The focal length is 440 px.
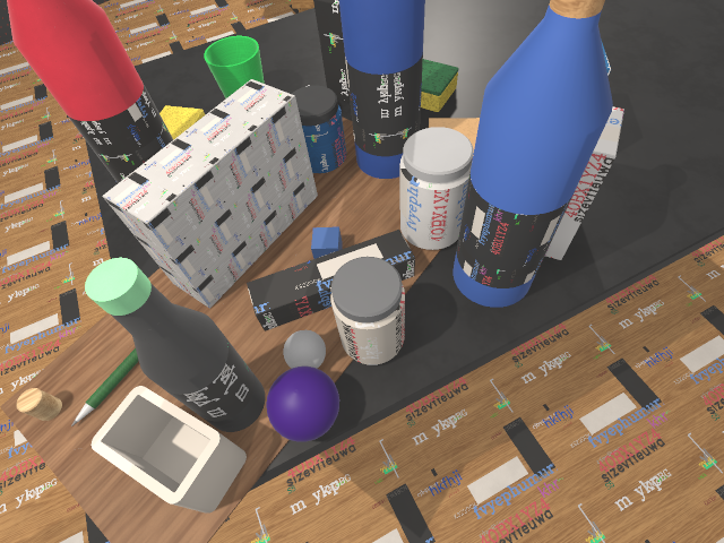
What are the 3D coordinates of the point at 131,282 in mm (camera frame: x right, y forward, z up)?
(-131, 252, -6)

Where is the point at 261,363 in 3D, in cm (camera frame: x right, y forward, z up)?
(-10.6, 46.7, -9.8)

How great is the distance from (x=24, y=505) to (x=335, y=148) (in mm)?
1105

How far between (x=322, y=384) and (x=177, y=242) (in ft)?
0.633

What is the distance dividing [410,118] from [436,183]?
5.35 inches

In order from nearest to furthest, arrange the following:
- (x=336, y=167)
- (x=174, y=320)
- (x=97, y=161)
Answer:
(x=174, y=320) → (x=336, y=167) → (x=97, y=161)

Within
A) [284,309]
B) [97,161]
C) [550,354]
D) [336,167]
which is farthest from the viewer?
[550,354]

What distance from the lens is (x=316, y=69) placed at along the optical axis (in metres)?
0.765

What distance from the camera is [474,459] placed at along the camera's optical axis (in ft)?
3.272

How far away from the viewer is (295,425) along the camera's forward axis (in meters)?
0.375

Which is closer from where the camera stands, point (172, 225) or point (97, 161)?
point (172, 225)

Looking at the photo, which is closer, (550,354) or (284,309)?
(284,309)

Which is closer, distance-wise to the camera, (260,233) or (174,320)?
(174,320)

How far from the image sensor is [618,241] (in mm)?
522

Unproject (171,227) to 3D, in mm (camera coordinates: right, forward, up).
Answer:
(-176, 407, 40)

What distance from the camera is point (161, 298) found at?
28.1 cm

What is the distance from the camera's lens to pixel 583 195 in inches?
16.84

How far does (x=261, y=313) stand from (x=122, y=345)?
0.558ft

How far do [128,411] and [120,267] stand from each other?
180 mm

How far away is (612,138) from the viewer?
0.394 m

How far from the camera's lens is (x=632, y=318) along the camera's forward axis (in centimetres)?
115.8

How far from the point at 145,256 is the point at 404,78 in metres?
0.384

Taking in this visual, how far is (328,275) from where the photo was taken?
47.6 centimetres
